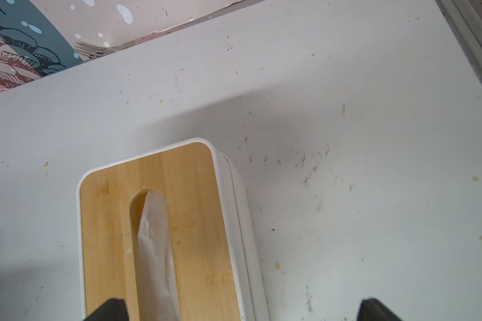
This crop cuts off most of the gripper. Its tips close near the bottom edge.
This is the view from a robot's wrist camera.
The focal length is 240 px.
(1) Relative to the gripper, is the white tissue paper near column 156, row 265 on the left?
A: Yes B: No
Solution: A
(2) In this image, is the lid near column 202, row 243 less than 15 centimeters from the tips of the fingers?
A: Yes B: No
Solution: A
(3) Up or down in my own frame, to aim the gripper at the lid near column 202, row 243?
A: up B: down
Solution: B
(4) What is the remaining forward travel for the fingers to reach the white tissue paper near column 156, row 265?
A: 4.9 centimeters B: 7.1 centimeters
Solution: B
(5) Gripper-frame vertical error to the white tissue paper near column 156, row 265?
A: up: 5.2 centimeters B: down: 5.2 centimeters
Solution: B
